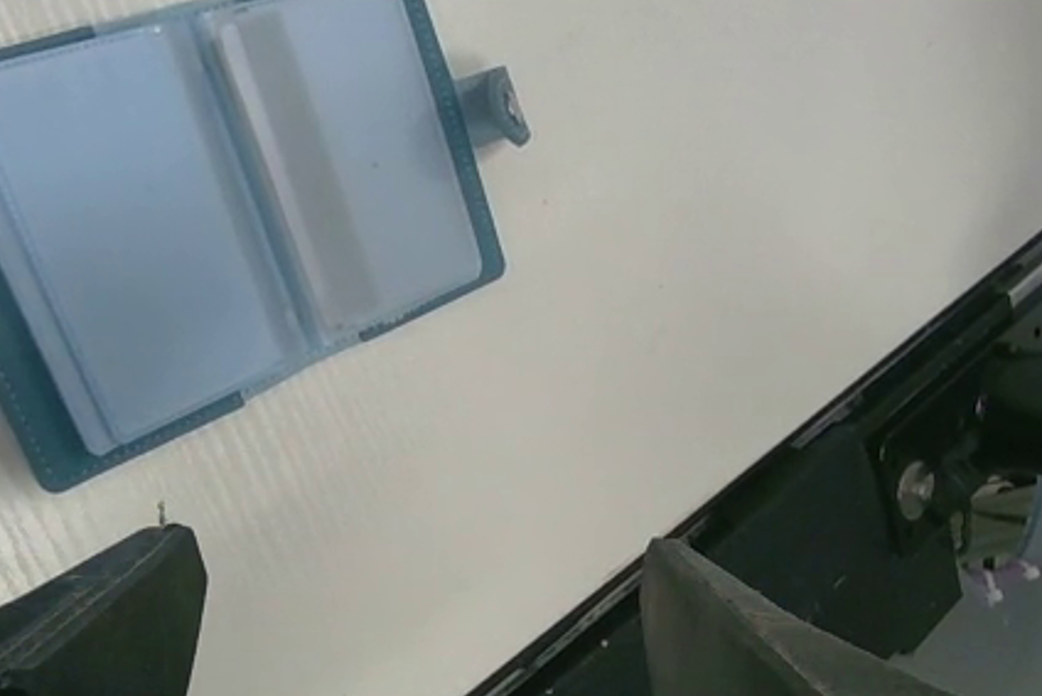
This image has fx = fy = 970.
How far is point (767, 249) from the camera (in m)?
0.395
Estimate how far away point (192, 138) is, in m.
0.251
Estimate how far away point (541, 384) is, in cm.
33.7
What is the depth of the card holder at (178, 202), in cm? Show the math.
Physical size: about 9.9 cm
Edges: (125, 22), (289, 374)
Apparent size = sqrt((289 - 125)^2 + (374 - 22)^2) = 388 px
Distance from the camera = focal length * physical size / apparent size = 970 * 9.9 / 388 = 24.8 cm
